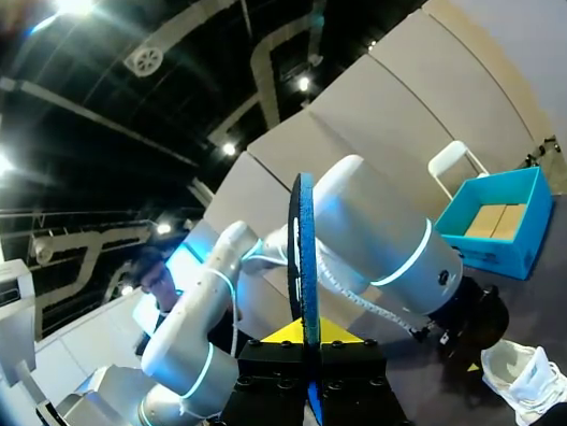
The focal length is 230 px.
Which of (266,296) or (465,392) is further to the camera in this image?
(266,296)

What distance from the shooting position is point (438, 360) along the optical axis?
377 millimetres

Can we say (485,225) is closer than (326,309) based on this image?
Yes

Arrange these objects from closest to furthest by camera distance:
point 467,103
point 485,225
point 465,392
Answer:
1. point 465,392
2. point 485,225
3. point 467,103

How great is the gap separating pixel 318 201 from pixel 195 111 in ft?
16.859

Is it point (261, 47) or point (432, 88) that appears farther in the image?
point (261, 47)

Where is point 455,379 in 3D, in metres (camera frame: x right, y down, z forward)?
(0.377, 0.369, 0.289)

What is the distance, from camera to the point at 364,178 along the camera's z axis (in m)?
0.197

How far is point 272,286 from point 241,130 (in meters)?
4.640

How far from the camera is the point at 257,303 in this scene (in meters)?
1.986

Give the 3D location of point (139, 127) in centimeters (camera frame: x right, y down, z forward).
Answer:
(-286.6, -171.7, 355.4)

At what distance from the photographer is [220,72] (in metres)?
3.886

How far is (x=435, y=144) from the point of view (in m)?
1.626

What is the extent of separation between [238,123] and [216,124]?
0.646 m

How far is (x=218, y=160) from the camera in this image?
591.9 cm

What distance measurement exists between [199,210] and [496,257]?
6.915 metres

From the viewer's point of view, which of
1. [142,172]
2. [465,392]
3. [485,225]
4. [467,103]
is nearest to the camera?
[465,392]

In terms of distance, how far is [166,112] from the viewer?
3.825m

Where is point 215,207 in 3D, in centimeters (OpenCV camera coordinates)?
(-61.1, -6.0, 196.3)

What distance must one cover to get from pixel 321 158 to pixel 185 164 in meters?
4.779

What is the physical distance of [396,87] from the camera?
5.300 feet

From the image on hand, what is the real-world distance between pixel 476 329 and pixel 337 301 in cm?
163.5

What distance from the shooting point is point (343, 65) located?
14.883ft
